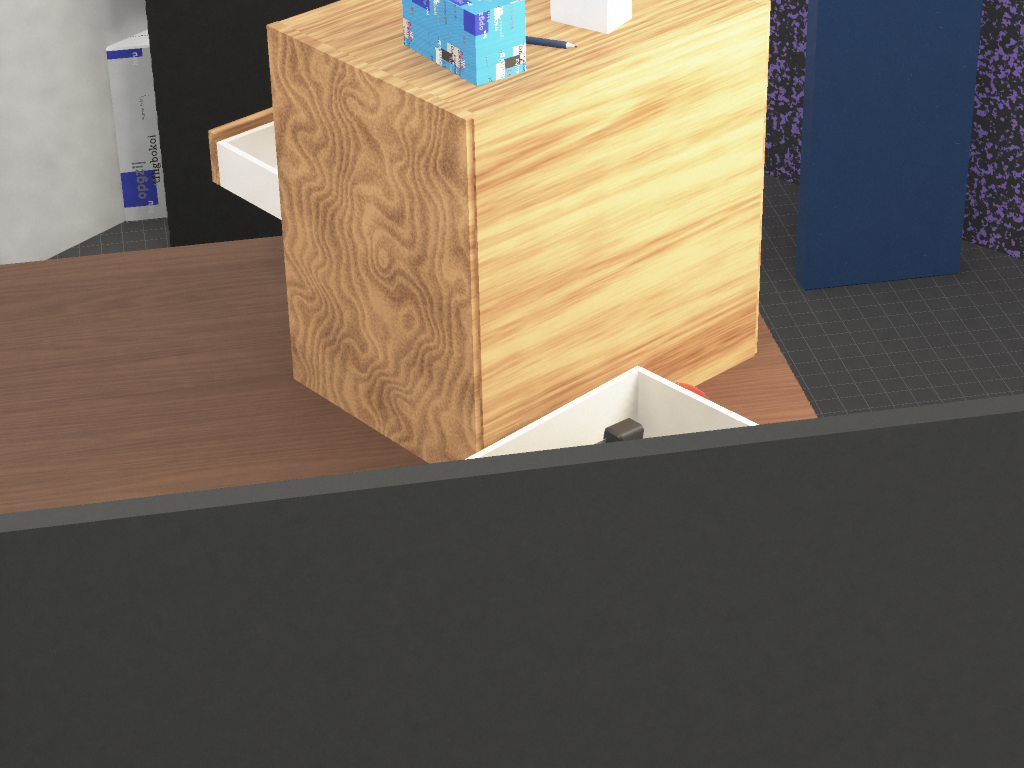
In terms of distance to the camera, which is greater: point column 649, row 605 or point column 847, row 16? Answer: point column 847, row 16
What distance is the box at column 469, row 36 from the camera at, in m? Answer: 2.35 m
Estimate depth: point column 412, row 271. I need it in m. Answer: 2.47 m
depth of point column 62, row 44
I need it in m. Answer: 4.81 m
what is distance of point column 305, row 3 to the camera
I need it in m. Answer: 4.73 m
